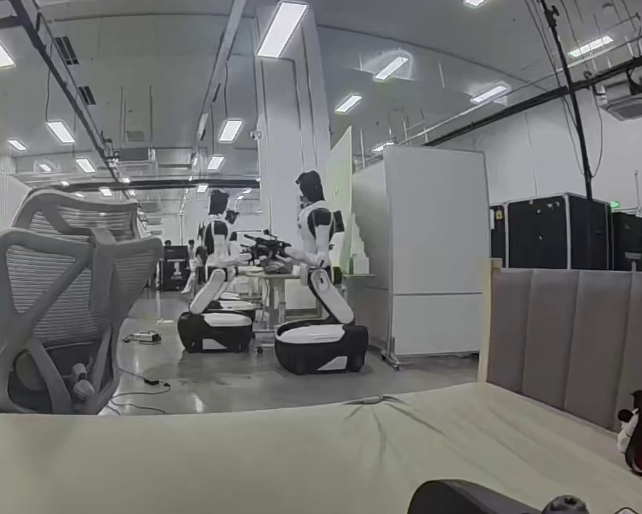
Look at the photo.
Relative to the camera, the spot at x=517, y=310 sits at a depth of 107 centimetres.
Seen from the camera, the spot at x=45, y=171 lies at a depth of 634 centimetres.
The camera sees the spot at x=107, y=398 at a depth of 101 centimetres.
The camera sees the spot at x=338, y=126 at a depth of 746 centimetres.
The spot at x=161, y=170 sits 741 centimetres from the camera.
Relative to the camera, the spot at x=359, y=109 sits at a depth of 747 centimetres.
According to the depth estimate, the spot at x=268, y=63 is 592 centimetres from the camera.
